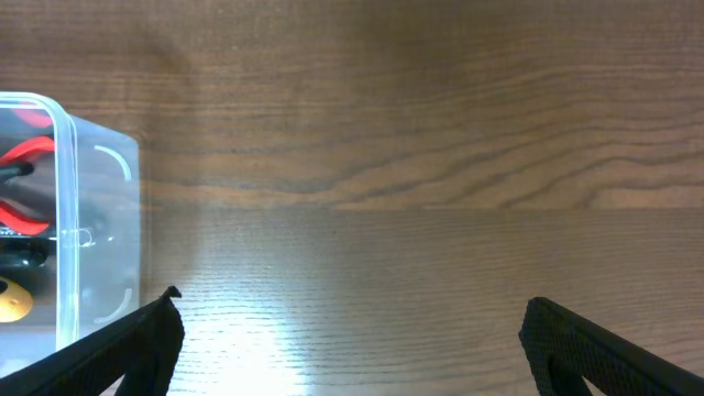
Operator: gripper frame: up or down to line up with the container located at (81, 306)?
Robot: down
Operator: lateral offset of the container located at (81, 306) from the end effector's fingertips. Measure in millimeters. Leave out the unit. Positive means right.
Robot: -165
